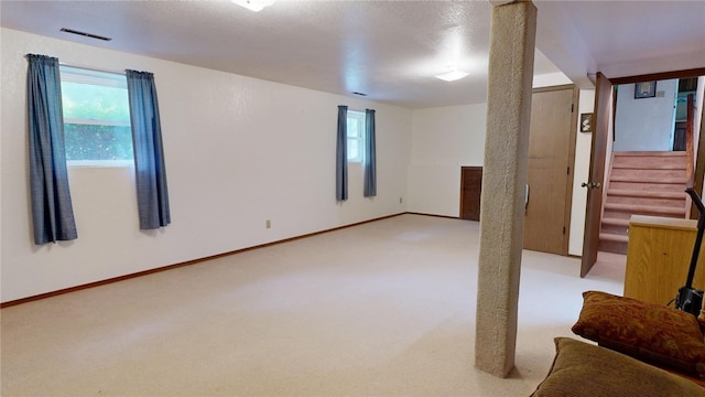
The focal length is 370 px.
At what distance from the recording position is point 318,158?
5.55m

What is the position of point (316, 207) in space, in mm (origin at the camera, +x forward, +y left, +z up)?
(5598, 548, -143)

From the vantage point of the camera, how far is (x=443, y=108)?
7.10 metres

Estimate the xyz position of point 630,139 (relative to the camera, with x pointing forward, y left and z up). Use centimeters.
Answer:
(681, -518, 110)

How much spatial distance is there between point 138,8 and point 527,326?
11.2 feet

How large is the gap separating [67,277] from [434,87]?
15.4ft

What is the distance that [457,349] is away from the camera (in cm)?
229

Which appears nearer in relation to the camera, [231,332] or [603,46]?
[231,332]

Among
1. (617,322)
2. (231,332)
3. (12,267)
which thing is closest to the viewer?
(617,322)

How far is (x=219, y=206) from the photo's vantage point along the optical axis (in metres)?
4.34

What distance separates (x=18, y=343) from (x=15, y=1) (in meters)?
2.17

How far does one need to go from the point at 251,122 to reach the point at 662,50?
4.17m

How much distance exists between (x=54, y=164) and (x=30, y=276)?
0.95 metres

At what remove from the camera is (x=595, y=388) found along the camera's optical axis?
1.04 meters

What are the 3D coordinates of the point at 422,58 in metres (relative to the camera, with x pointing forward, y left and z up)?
(3.58, -0.69, 1.37)

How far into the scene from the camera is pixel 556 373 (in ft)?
3.80

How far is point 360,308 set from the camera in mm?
2900

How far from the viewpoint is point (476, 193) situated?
6.77 m

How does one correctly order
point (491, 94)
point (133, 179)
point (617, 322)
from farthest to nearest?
point (133, 179), point (491, 94), point (617, 322)

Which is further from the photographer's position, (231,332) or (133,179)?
(133,179)

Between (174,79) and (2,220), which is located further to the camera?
(174,79)

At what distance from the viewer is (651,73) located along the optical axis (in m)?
3.55

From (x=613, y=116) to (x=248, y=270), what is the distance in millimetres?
4989
